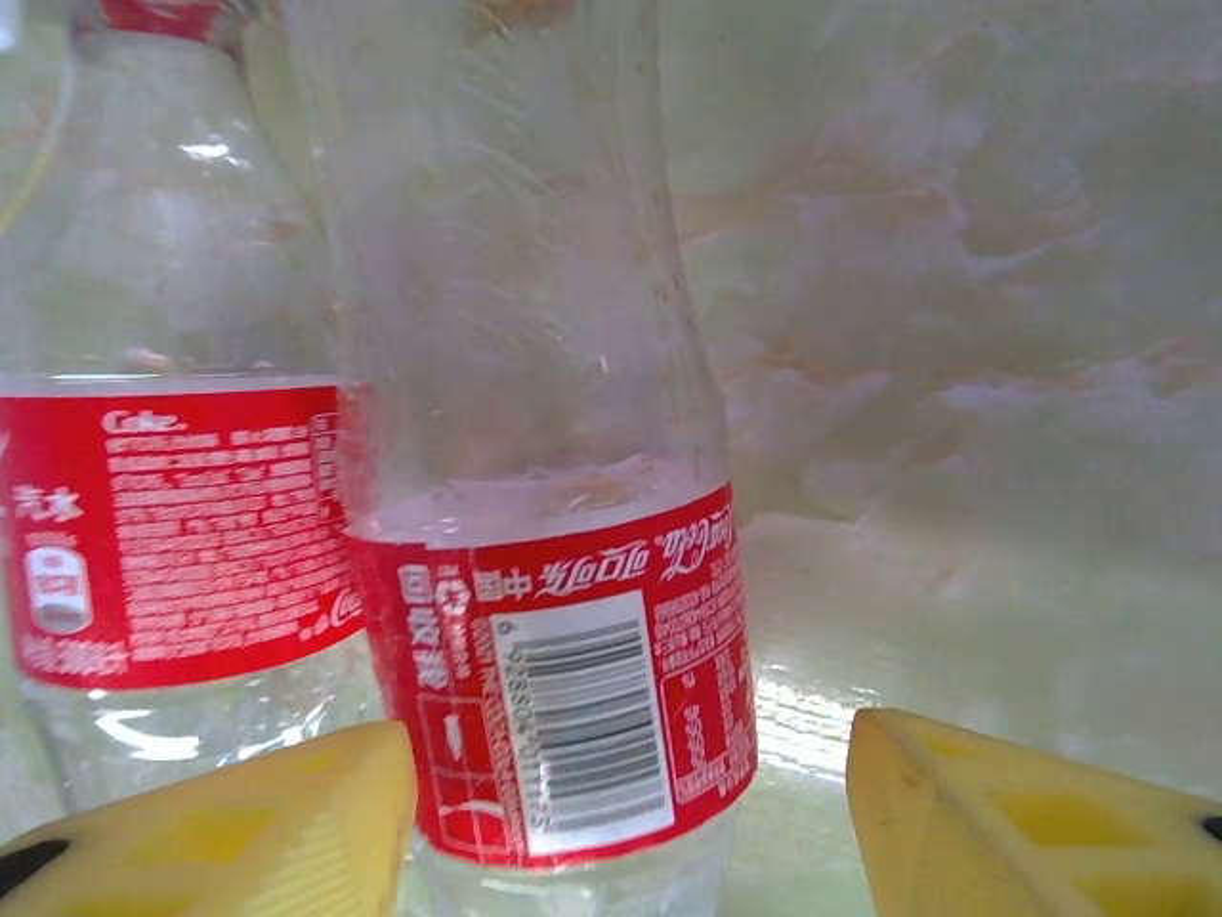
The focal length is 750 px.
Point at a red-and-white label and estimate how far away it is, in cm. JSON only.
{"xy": [176, 520], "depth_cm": 11.1}
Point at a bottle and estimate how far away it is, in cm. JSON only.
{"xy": [184, 606], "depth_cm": 11.3}
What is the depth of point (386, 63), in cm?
15.1
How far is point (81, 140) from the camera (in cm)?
17.1
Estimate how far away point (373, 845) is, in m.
0.081
